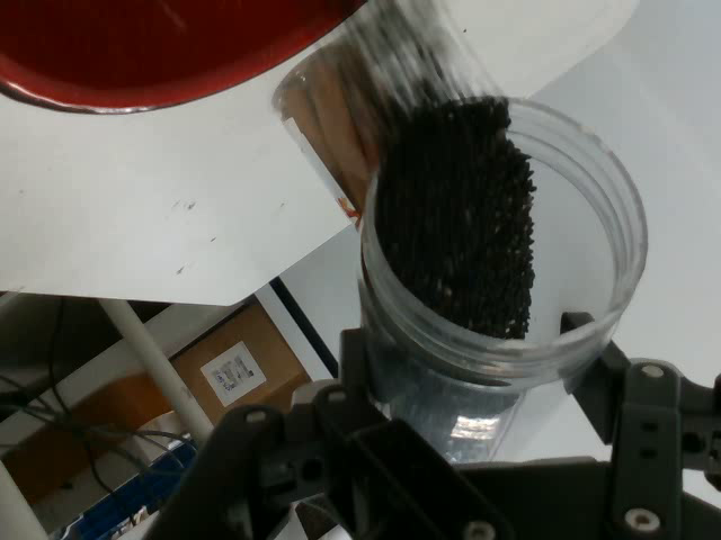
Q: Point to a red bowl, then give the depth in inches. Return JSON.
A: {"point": [158, 51], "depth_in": 7.9}
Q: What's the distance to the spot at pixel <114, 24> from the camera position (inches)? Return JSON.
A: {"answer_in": 7.5}
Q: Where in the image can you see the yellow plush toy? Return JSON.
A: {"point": null}
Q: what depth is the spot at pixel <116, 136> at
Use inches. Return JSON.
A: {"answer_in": 13.0}
